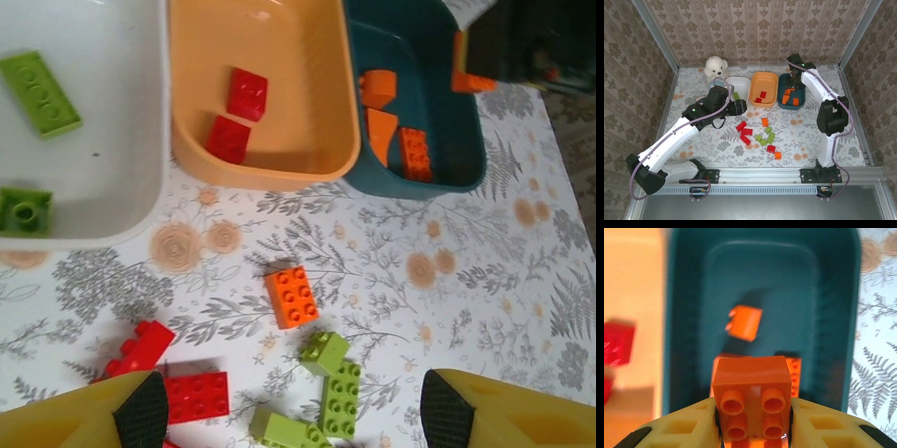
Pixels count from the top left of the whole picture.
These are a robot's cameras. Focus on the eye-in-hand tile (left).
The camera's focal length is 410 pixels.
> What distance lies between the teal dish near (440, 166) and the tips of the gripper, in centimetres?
44.0
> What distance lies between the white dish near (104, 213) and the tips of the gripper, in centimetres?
26.5
